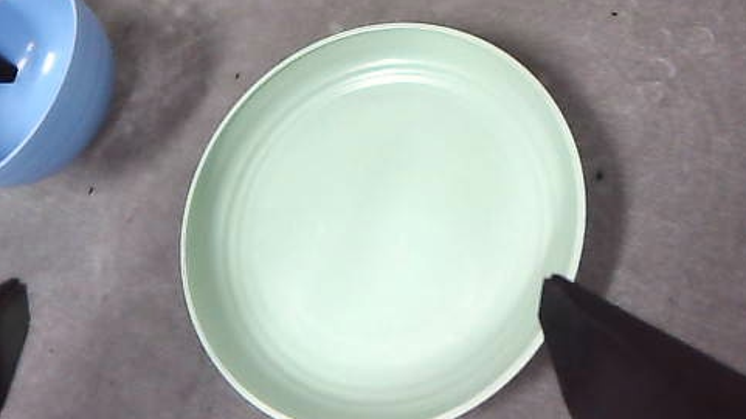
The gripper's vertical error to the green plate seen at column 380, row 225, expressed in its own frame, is 10 centimetres down.
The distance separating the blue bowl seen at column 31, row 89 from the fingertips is 41 centimetres.
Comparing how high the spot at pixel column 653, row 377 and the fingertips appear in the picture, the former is lower.
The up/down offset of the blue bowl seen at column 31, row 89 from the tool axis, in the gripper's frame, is 8 centimetres down.
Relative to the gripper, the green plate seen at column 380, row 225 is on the right.
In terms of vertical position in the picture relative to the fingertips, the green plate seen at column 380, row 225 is further up.
